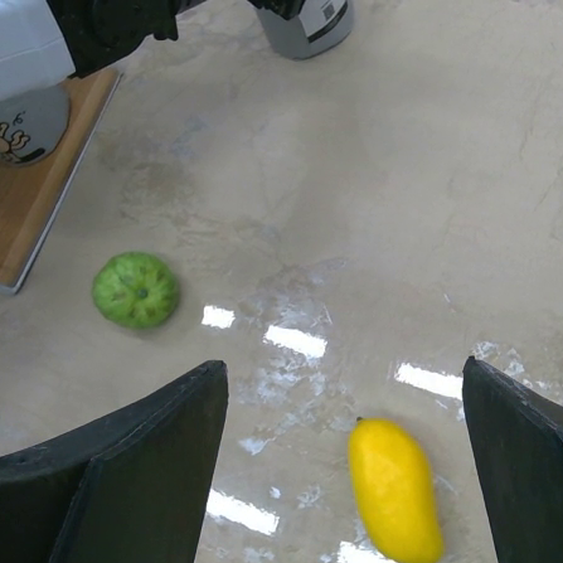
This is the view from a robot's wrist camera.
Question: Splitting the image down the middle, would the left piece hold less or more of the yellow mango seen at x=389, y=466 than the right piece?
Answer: less

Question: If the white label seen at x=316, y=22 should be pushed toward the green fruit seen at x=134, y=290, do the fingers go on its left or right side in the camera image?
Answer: right

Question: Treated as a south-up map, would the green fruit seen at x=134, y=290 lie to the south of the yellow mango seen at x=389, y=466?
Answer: yes

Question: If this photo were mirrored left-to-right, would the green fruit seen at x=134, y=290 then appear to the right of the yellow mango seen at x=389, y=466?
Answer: yes

